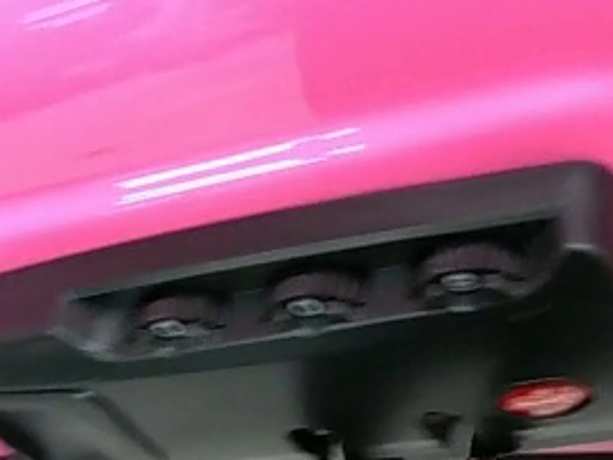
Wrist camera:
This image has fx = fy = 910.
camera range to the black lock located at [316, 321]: 99mm.
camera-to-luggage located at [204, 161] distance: 101mm.
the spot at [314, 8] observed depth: 88mm.
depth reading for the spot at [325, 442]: 117mm.
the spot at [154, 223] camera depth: 107mm.
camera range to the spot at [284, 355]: 102mm.
